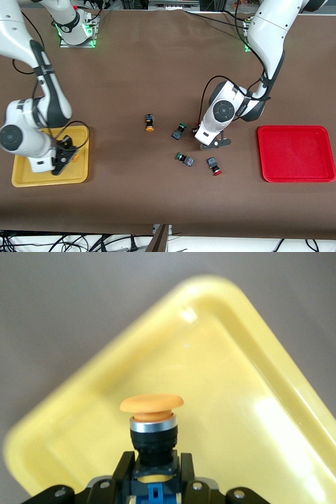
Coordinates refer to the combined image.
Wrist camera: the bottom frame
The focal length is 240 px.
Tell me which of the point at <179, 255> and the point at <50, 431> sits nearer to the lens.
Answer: the point at <179, 255>
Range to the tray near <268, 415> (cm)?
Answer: 23.2 cm
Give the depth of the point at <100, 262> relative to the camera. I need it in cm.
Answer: 22.0 cm
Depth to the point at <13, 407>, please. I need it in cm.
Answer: 25.1 cm
